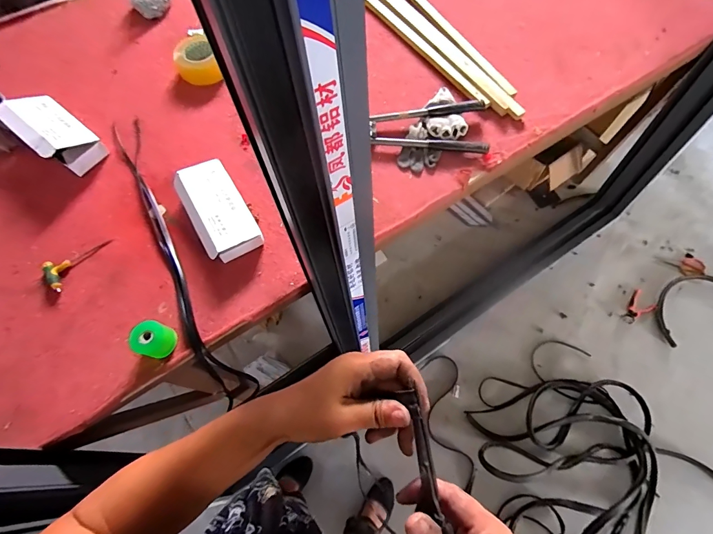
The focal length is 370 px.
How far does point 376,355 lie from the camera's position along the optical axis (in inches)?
11.98

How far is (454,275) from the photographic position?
6.125 ft

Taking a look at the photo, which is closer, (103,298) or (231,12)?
(231,12)

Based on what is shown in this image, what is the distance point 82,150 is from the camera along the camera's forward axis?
833mm

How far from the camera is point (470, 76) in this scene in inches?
36.23

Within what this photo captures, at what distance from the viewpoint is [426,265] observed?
5.838 feet

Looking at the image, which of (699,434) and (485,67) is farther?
(699,434)

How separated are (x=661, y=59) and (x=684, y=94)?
0.355 metres

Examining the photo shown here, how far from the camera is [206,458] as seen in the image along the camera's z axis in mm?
312

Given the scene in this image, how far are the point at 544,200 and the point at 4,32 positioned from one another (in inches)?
81.64

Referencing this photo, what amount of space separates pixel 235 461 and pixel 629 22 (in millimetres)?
1458

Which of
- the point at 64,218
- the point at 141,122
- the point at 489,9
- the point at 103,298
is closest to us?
the point at 103,298

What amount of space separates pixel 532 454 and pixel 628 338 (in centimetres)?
65.3

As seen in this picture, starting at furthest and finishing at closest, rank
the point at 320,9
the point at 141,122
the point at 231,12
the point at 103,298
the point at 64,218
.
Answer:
1. the point at 141,122
2. the point at 64,218
3. the point at 103,298
4. the point at 231,12
5. the point at 320,9

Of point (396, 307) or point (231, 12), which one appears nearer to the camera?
point (231, 12)

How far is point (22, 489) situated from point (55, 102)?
0.879m

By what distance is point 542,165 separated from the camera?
1.630 m

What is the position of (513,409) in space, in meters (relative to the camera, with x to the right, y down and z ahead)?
(0.583, 0.530, 1.361)

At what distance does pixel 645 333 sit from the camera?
5.038 feet

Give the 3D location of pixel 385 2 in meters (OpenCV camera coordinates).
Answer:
(0.082, -0.742, 1.027)

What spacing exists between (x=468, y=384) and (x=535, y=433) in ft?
0.929

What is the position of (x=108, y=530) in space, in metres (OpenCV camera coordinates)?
(-0.210, 0.224, 0.312)

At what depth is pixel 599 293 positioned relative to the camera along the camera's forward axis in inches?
62.25
